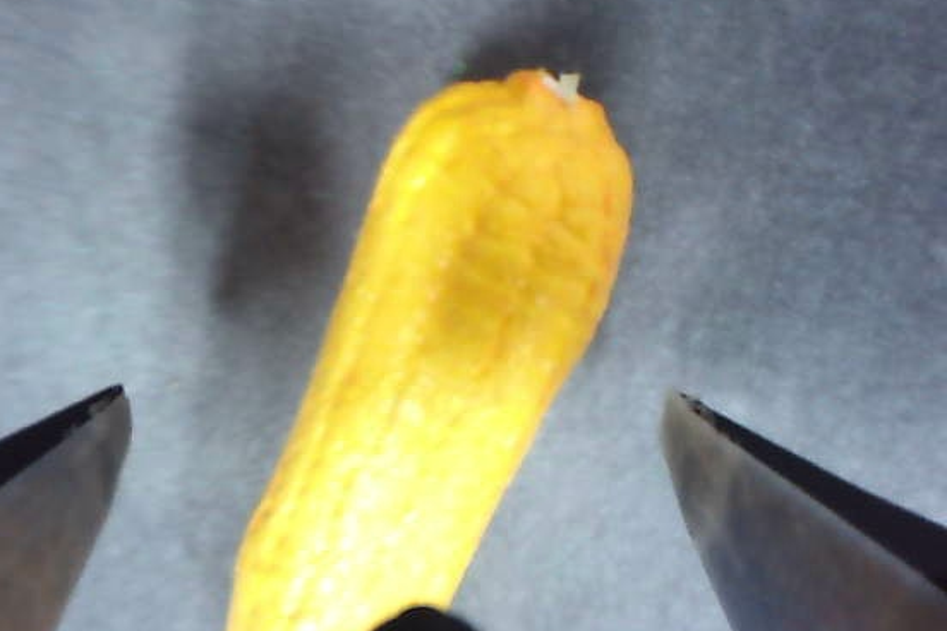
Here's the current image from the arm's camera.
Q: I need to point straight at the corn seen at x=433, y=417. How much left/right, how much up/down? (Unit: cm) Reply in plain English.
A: To center the corn seen at x=433, y=417 on the tool axis, the gripper moves 0.2 cm right and 0.9 cm up.
